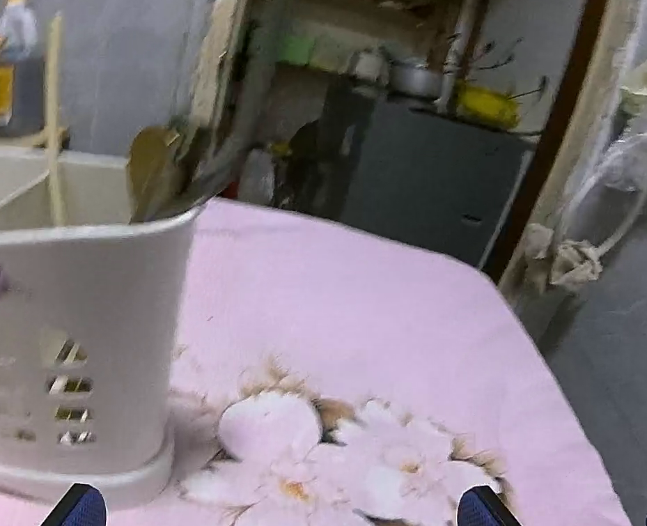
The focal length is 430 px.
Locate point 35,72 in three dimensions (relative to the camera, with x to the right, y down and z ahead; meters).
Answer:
(-0.428, -0.334, 0.521)

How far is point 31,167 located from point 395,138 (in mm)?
1022

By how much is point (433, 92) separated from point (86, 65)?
1.05 metres

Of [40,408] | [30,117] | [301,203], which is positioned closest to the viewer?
[40,408]

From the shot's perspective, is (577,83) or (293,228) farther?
(577,83)

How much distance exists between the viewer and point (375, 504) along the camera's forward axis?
0.590 feet

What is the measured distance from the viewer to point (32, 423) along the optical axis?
11.2cm

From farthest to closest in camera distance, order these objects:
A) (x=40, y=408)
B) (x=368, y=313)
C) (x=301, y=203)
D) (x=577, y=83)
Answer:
(x=301, y=203) > (x=577, y=83) > (x=368, y=313) > (x=40, y=408)

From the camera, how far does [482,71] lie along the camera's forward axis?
4.728ft

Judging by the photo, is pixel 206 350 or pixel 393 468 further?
pixel 206 350

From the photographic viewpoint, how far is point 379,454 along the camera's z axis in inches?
8.29

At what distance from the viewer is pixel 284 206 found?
5.794 ft

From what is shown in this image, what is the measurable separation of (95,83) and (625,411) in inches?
43.15

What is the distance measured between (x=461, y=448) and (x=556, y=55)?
129.3 centimetres

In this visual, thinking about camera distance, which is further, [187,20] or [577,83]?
[577,83]

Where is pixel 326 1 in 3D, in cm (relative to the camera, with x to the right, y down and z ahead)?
(4.7, -121.3, 170.7)

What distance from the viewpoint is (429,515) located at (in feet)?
0.60

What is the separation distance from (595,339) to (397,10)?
1.66m

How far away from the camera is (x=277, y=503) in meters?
0.17

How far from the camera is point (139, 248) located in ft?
0.32

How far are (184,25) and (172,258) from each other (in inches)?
25.49

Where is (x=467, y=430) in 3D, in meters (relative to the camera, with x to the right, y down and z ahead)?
(0.095, 0.103, 0.250)

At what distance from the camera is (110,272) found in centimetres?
9.7
